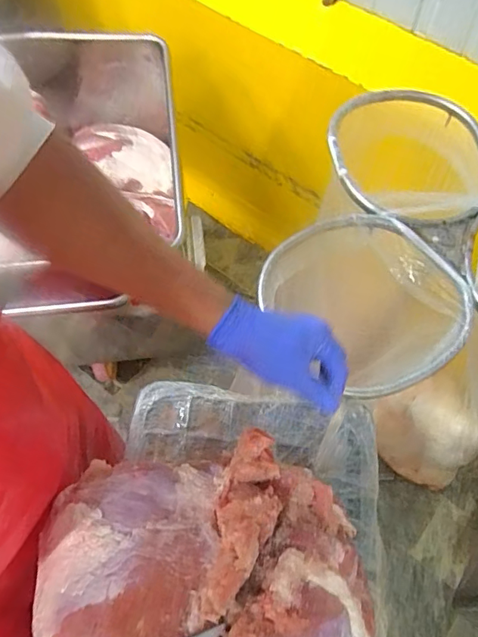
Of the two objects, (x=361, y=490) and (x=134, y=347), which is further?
(x=134, y=347)

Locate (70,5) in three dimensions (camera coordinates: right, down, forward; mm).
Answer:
(-558, -1026, 1771)

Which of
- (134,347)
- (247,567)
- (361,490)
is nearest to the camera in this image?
(247,567)

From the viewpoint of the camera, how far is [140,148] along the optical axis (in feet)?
4.379

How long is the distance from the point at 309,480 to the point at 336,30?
112.7cm

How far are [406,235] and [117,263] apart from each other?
0.540m

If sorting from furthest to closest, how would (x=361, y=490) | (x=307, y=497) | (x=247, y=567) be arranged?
(x=361, y=490) → (x=307, y=497) → (x=247, y=567)

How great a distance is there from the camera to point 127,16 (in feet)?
5.380

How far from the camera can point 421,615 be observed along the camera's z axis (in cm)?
107.9

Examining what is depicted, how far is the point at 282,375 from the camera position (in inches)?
17.12

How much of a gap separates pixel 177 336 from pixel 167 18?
3.115 feet

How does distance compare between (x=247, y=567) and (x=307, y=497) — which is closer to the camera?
(x=247, y=567)

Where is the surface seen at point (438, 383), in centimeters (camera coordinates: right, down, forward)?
(51.1, 17.9, 110.9)

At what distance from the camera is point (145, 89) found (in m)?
1.436

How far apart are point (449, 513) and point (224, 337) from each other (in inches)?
45.67

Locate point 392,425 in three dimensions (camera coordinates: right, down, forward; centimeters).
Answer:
(43.0, 31.0, 120.1)

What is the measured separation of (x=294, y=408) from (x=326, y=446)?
0.196 m

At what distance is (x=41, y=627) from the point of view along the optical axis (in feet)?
1.285

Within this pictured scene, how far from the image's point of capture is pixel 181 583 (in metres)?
0.399

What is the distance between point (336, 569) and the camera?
0.416m

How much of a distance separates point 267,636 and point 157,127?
4.662 feet

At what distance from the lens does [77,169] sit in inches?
15.86
